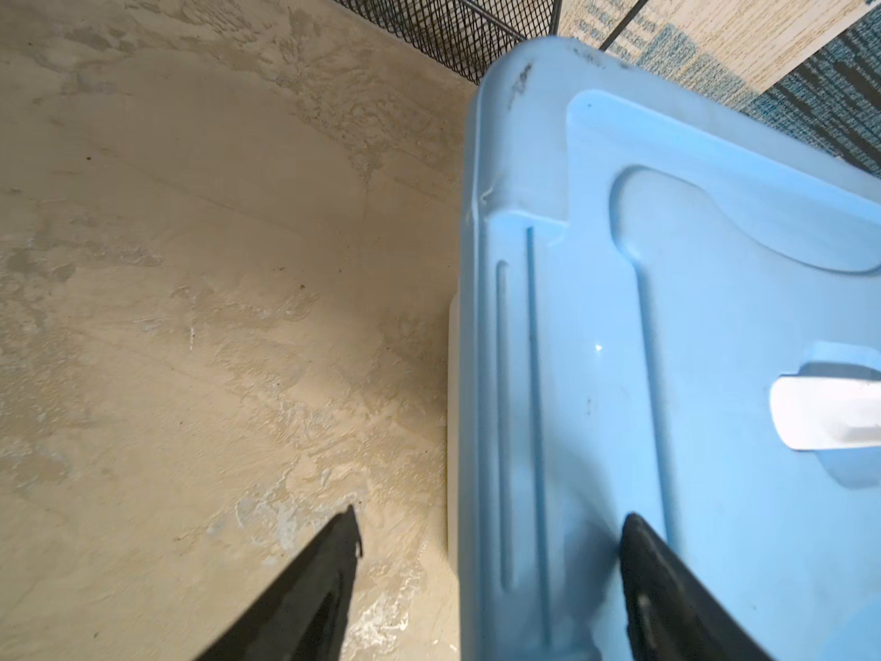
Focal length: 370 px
> Cutting the print down the middle and keeping only the right piece, would you still have most of the blue lid?
A. yes
B. no
A
> Which should a helper touch first if told to work through the objects from right to left in this photo, the blue lid or the white handle?
A. the blue lid
B. the white handle
B
> Which direction, right or left, in the camera's frame, would you tell someone to slide the white handle so it sits level with the gripper side to side?
A. left
B. right
A
